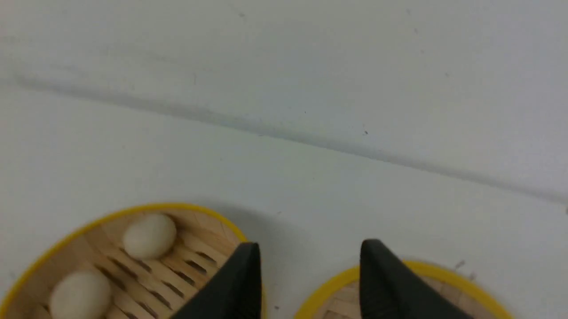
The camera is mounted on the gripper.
Would a gripper starting at the left edge of the image have more or less risk of hitting the basket at (154, 285) than one at the right edge? more
If the robot turned its wrist camera as little as possible so that the off-white bun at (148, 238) ended up dead centre, would it turn left or right? left
Bucketing x into two bins where bin 0 is the left half, which does the off-white bun fall in, column 0 or column 1? column 0
